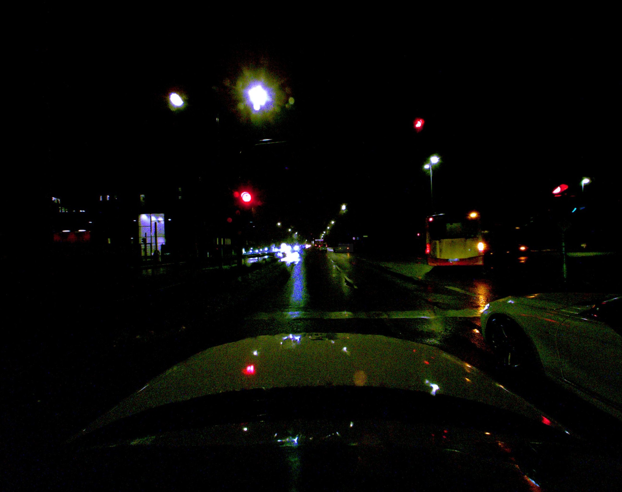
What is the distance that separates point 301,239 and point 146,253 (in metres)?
22.9

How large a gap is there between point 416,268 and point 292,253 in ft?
123

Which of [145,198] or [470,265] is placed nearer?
[470,265]

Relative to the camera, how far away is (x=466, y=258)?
37.3ft

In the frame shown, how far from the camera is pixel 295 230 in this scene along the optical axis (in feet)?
139

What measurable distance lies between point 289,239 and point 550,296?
4034cm

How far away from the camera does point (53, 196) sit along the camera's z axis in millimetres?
2964

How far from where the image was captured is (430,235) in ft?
40.0

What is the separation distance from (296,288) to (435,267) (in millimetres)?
9741

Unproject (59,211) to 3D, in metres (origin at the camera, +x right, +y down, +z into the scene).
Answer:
(-3.07, -0.39, 2.79)

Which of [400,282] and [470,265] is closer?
[400,282]

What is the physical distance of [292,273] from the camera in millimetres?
12599

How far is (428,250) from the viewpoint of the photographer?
485 inches

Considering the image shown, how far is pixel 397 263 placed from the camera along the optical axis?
17214 mm

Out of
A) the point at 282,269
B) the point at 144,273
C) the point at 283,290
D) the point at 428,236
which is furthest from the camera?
the point at 282,269

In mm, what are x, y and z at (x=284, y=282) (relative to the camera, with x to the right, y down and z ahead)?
(-1323, 1588, 9936)

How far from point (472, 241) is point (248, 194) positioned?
34.6ft

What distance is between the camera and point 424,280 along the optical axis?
960 cm

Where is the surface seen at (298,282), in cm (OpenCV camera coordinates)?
(-71, 156, 967)

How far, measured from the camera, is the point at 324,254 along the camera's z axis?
46886mm

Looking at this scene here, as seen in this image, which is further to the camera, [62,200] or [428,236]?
[428,236]

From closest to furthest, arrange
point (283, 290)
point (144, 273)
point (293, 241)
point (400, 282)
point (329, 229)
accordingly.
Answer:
point (283, 290) < point (400, 282) < point (144, 273) < point (293, 241) < point (329, 229)

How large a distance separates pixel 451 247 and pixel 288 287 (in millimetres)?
8521
